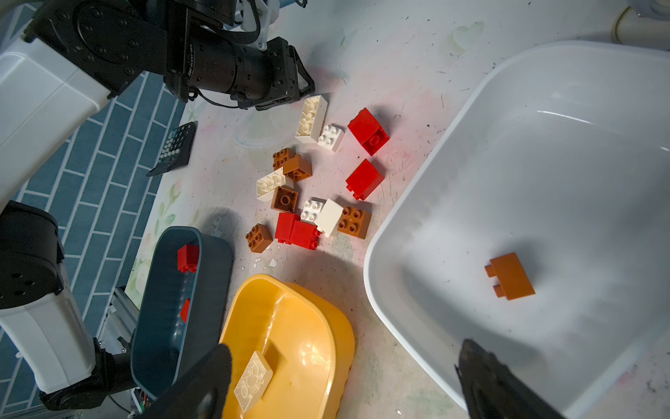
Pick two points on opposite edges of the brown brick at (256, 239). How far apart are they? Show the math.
Physical span ~ 3.9 cm
Edges: (249, 247), (268, 229)
Span in pixels = sqrt((268 - 249)**2 + (247 - 229)**2) = 26 px
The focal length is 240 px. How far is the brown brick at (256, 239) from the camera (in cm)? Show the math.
Depth = focal length * physical span / span in pixels = 240 * 3.9 / 26 = 36.0 cm
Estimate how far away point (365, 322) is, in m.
0.28
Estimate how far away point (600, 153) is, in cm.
19.9
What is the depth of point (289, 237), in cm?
34.5
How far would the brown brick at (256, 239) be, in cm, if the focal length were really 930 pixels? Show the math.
Depth = focal length * physical span / span in pixels = 930 * 3.9 / 26 = 139.5 cm
